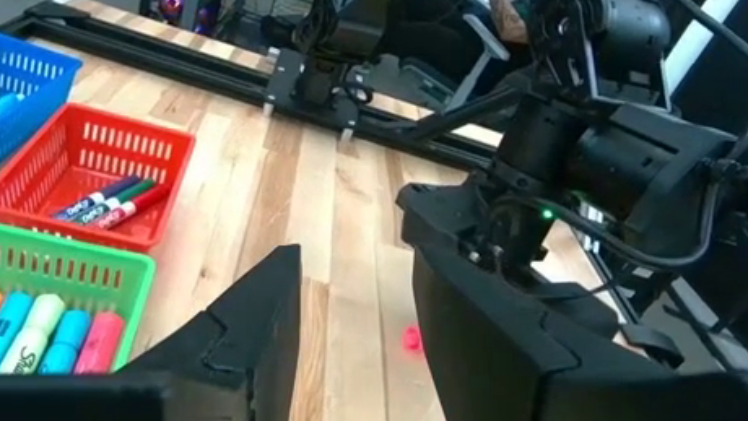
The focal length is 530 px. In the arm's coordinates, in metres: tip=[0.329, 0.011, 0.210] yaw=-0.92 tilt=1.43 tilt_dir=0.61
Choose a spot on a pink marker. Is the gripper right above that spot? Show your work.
Pink marker: pixel (106, 342)
Where the gripper would land: below the image
Gap right in the image ~ -0.087 m
Gap up in the image ~ 0.139 m
Image right, in the arm's axes = (cos(yaw), sin(yaw)) = (cos(-0.92), sin(-0.92)) = (0.606, -0.796)
Image up, in the arm's axes = (-sin(yaw), cos(yaw)) = (0.796, 0.606)
Move = gap right * image right + gap up * image up = -0.087 * (0.606, -0.796) + 0.139 * (0.796, 0.606) = (0.058, 0.153) m
Target = tip + move = (0.329, 0.011) + (0.058, 0.153) = (0.387, 0.164) m
Length of the move = sqrt(0.058**2 + 0.153**2) = 0.164 m
Lined up (within 0.02 m)? 0.164 >= 0.02, so no
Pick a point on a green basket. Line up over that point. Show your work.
Green basket: pixel (5, 257)
Where the gripper would land: below the image
Gap right in the image ~ -0.158 m
Gap up in the image ~ 0.164 m
Image right, in the arm's axes = (cos(yaw), sin(yaw)) = (cos(-0.92), sin(-0.92)) = (0.606, -0.796)
Image up, in the arm's axes = (-sin(yaw), cos(yaw)) = (0.796, 0.606)
Move = gap right * image right + gap up * image up = -0.158 * (0.606, -0.796) + 0.164 * (0.796, 0.606) = (0.035, 0.225) m
Target = tip + move = (0.329, 0.011) + (0.035, 0.225) = (0.364, 0.236) m
Length of the move = sqrt(0.035**2 + 0.225**2) = 0.228 m
Lined up before the move (within 0.02 m)? 0.228 >= 0.02, so no
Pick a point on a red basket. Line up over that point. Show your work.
Red basket: pixel (91, 147)
Where the gripper would land: below the image
Gap right in the image ~ -0.167 m
Gap up in the image ~ 0.327 m
Image right, in the arm's axes = (cos(yaw), sin(yaw)) = (cos(-0.92), sin(-0.92)) = (0.606, -0.796)
Image up, in the arm's axes = (-sin(yaw), cos(yaw)) = (0.796, 0.606)
Move = gap right * image right + gap up * image up = -0.167 * (0.606, -0.796) + 0.327 * (0.796, 0.606) = (0.159, 0.331) m
Target = tip + move = (0.329, 0.011) + (0.159, 0.331) = (0.488, 0.342) m
Length of the move = sqrt(0.159**2 + 0.331**2) = 0.367 m
Lined up before the move (within 0.02 m)? 0.367 >= 0.02, so no
